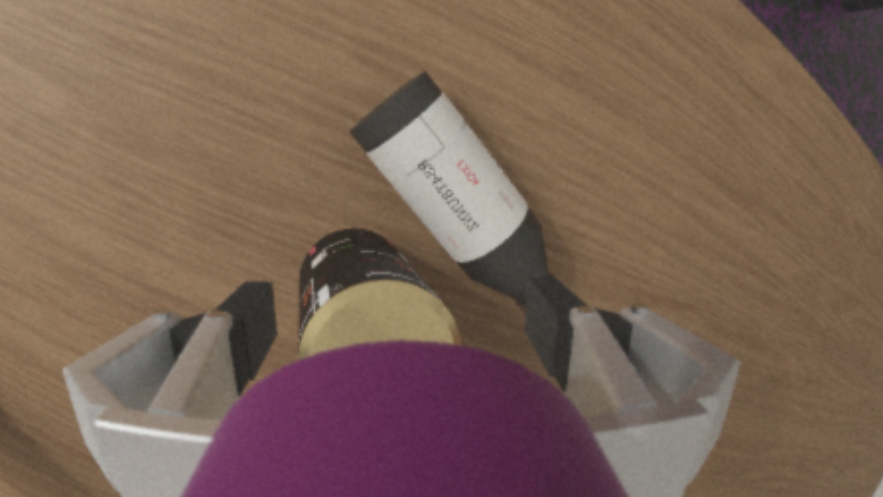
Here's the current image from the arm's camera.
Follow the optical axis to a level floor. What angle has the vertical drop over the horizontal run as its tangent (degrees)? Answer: Around 70°
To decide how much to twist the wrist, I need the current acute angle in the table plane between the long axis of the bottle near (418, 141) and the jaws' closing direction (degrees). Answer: Around 51°
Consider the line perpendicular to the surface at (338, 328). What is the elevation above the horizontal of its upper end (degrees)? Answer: Around 89°
